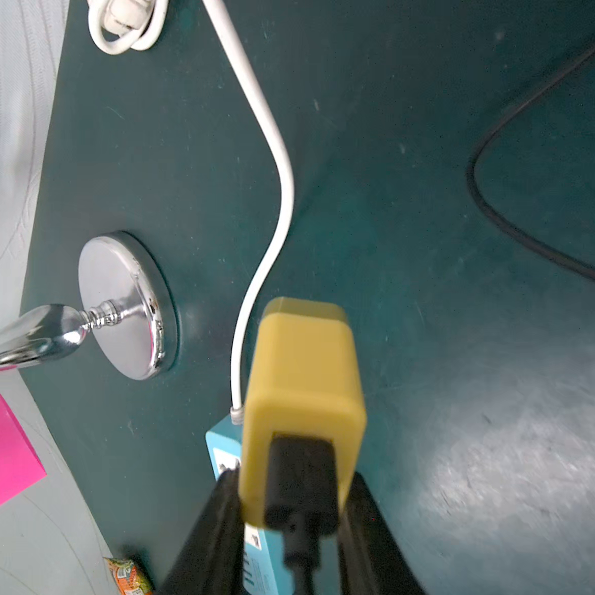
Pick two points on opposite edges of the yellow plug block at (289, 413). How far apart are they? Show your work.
True size: about 2.7 cm
Opposite edges: (244, 410), (366, 419)
Size in the image = sqrt((366 - 244)^2 + (419 - 410)^2) = 122 px
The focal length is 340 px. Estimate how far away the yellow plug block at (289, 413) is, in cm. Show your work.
Distance from the camera = focal length * true size / size in the image = 340 * 2.7 / 122 = 7.5 cm
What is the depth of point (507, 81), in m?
0.139
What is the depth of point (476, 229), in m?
0.159
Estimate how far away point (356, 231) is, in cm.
19.5
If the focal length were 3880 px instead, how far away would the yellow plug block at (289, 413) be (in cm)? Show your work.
Distance from the camera = focal length * true size / size in the image = 3880 * 2.7 / 122 = 85.9 cm
